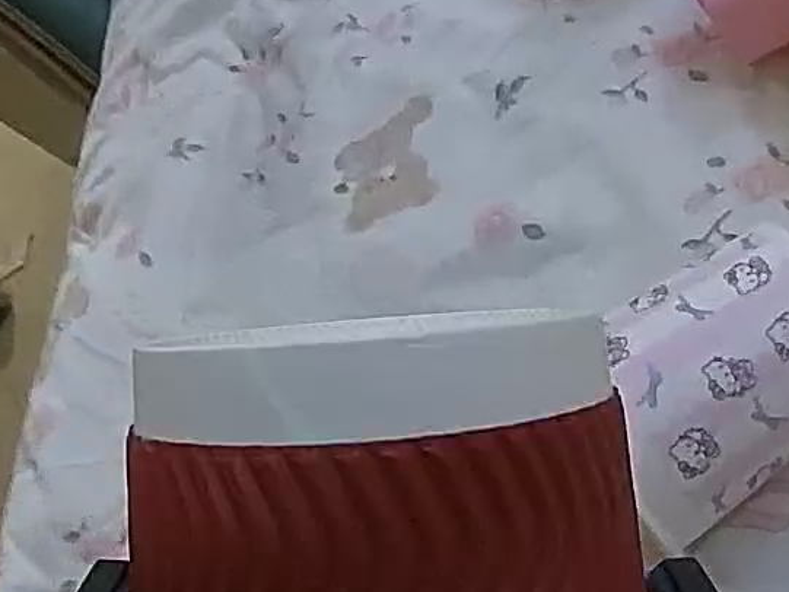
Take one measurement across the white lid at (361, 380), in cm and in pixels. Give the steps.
Real size ≈ 5.3 cm
Endpoints: (135, 399), (606, 360)
Size in the image = sqrt((606 - 135)^2 + (399 - 360)^2) = 473 px
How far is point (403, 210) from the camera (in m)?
0.360
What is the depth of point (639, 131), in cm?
31.1
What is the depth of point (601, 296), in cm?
29.1
